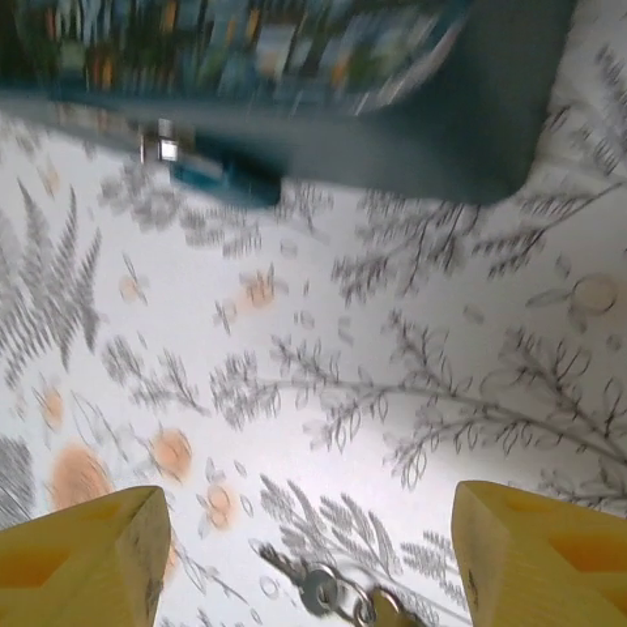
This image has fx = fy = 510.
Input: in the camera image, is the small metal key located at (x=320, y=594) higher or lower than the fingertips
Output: Lower.
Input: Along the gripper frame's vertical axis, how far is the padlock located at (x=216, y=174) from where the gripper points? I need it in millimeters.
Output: Up: 46 millimeters.
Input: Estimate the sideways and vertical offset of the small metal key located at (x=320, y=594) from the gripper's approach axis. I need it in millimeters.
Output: Right: 4 millimeters, then down: 69 millimeters.
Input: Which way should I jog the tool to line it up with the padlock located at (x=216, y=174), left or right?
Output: Left.
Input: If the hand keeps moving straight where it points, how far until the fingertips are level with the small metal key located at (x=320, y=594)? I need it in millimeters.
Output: 32 millimeters.
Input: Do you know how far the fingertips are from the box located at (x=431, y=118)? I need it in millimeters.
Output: 69 millimeters.
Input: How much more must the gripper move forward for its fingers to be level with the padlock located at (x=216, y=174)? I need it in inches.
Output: 3.0 inches.
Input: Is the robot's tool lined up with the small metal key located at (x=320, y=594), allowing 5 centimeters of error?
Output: No.
